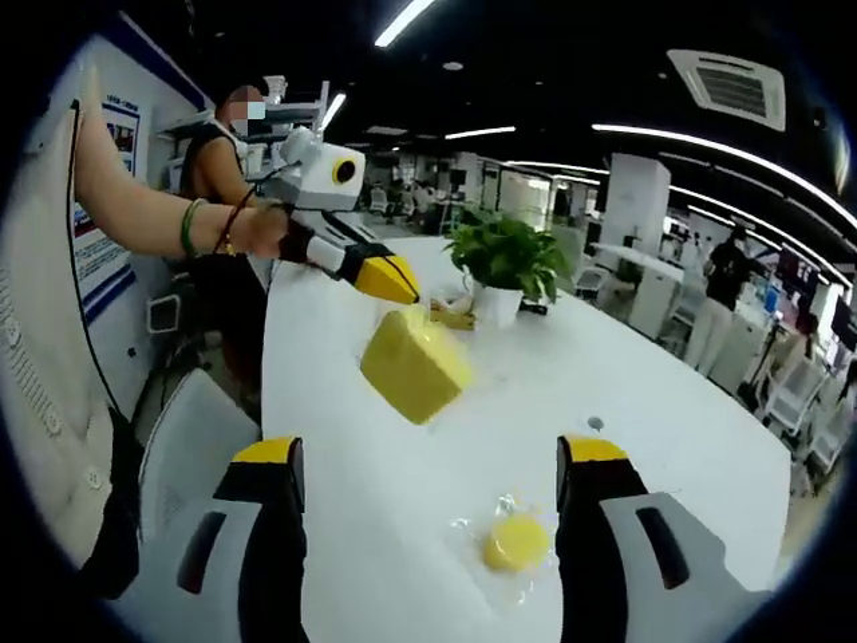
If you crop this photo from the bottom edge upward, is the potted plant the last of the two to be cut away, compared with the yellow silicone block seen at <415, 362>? Yes
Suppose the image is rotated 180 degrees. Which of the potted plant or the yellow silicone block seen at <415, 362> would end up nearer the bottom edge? The potted plant
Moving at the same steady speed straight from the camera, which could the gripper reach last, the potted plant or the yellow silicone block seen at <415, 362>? The potted plant
